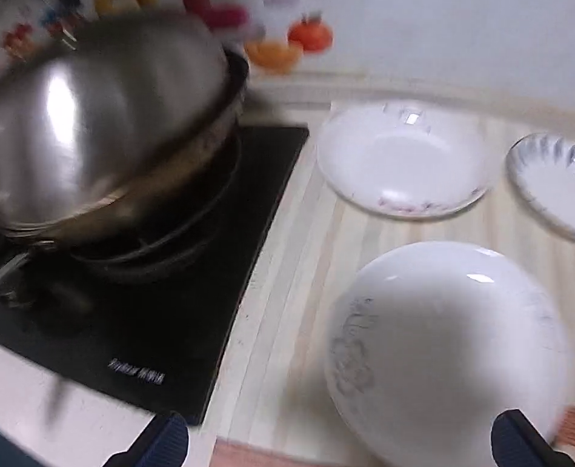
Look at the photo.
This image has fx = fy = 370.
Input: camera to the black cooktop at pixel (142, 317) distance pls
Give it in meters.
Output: Around 0.364 meters
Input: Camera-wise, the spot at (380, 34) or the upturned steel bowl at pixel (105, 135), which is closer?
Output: The upturned steel bowl at pixel (105, 135)
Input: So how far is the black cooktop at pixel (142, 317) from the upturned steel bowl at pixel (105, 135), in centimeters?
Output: Around 19.6 centimeters
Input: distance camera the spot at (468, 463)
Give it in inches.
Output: Around 8.9 inches
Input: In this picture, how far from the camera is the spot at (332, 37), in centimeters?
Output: Around 45.8 centimeters
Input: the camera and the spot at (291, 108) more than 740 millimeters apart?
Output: No
